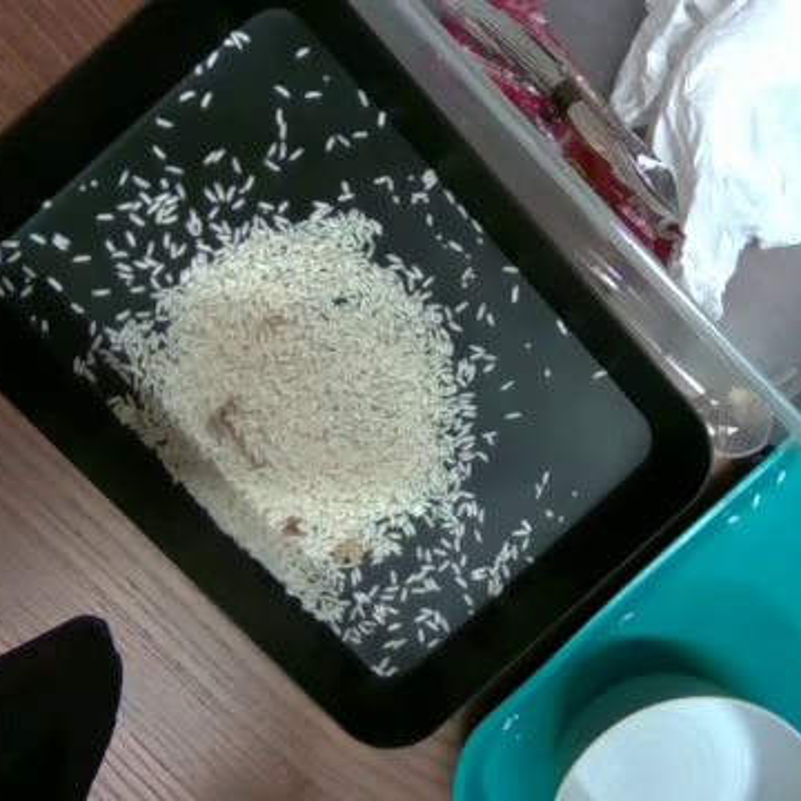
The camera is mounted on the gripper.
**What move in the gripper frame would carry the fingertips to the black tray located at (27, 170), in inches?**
Go 6.6 in to the left, 1.2 in up and 8.5 in forward.

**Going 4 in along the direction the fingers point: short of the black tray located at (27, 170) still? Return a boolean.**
True

